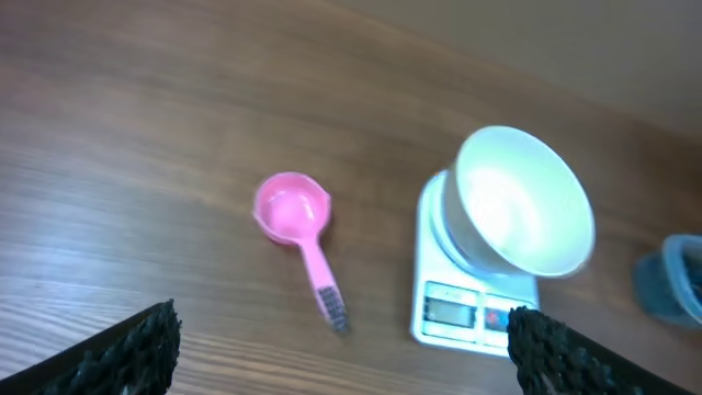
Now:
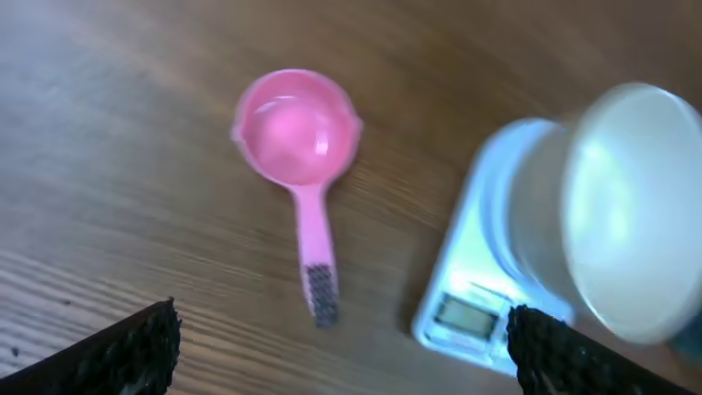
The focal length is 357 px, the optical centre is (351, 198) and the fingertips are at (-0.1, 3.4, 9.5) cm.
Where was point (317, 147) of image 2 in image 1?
[308, 216]
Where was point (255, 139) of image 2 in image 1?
[268, 218]
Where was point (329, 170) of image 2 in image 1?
[318, 226]
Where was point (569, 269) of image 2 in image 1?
[494, 248]
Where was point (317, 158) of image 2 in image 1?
[309, 222]
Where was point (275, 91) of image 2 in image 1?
[276, 187]
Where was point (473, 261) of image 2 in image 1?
[439, 269]
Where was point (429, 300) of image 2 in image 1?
[415, 304]
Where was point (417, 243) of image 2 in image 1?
[396, 270]
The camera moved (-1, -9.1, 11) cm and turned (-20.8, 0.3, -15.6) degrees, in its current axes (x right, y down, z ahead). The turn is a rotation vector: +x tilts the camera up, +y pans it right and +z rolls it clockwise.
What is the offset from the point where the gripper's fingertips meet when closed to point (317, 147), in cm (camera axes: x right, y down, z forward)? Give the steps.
Match in image 1: (308, 216)
Lens distortion: small
With the camera's turn undone = (308, 216) rotated by (20.8, -0.3, 15.6) degrees = (319, 71)
Disparity in y = 71 - 147 = -76 px
Pixels from centre = 71 - 198 = -127 px
Depth = (focal length * move down - pixels from centre * move ahead) / disparity = (357 * (-9.1) - (-127) * 11) / (-76) = (-3248.7 - (-1397)) / (-76) = -1851.7 / (-76) = 24.4 cm
Right of the camera = (x - centre x) * depth / focal length = (317 - 351) * 24.4 / 357 = -2.3 cm
Down from the camera = (y - centre y) * depth / focal length = (147 - 198) * 24.4 / 357 = -3.5 cm
From the fingertips = (right, down, depth) - fingertips = (-2.3, -3.5, 24.4) - (-0.1, 3.4, 9.5) = (-2.2, -6.9, 14.9) cm
Between the fingers? no
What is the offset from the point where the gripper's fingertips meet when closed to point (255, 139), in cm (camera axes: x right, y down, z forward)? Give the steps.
Match in image 1: (268, 218)
Lens distortion: small
With the camera's turn undone = (268, 218) rotated by (20.8, -0.3, 15.6) degrees = (277, 61)
Disparity in y = 61 - 139 = -78 px
Pixels from centre = 61 - 198 = -137 px
Depth = (focal length * move down - pixels from centre * move ahead) / disparity = (357 * (-9.1) - (-137) * 11) / (-78) = (-3248.7 - (-1507)) / (-78) = -1741.7 / (-78) = 22.3 cm
Right of the camera = (x - centre x) * depth / focal length = (255 - 351) * 22.3 / 357 = -6.0 cm
Down from the camera = (y - centre y) * depth / focal length = (139 - 198) * 22.3 / 357 = -3.7 cm
From the fingertips = (right, down, depth) - fingertips = (-6.0, -3.7, 22.3) - (-0.1, 3.4, 9.5) = (-5.9, -7.1, 12.8) cm
Between the fingers? no
